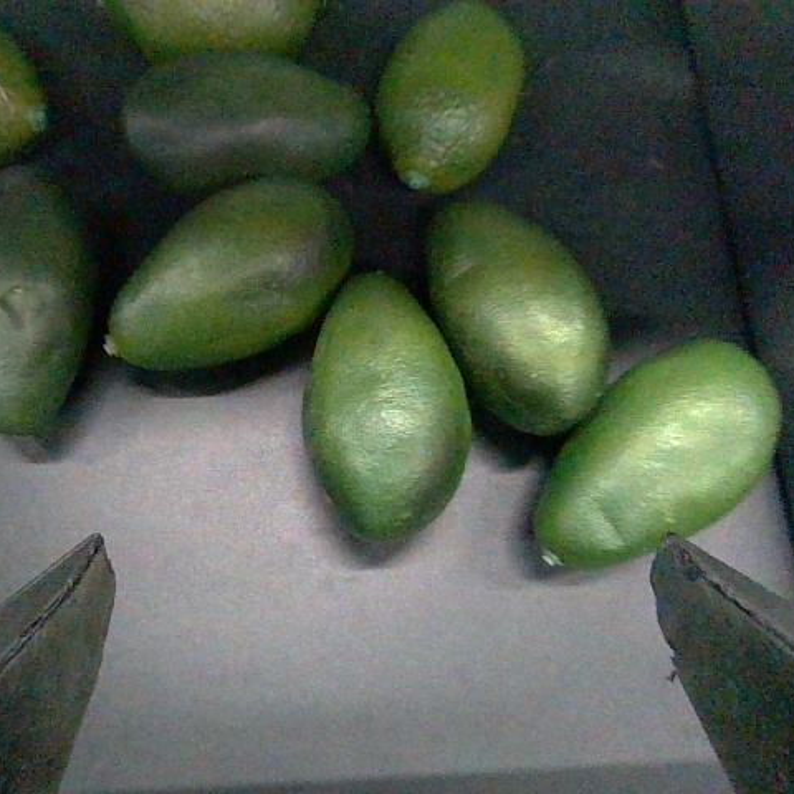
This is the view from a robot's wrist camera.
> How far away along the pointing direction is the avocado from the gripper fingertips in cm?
approximately 9.7 cm
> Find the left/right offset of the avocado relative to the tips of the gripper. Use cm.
1.4 cm to the right
